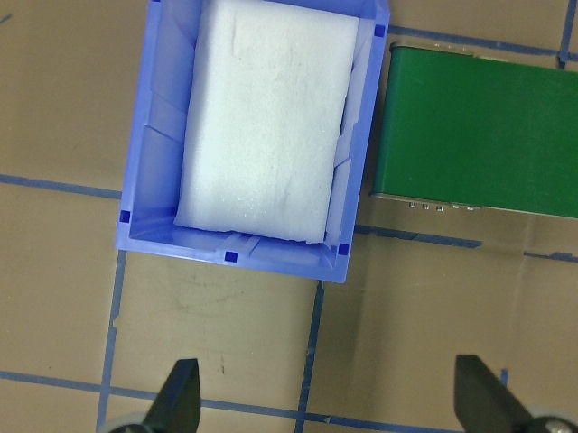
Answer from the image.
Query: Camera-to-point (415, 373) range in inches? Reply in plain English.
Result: It's about 20.1 inches away.
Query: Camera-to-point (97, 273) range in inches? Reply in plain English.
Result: It's about 19.7 inches away.
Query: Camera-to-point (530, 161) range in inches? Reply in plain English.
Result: It's about 16.7 inches away.
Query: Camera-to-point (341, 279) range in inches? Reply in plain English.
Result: It's about 14.2 inches away.
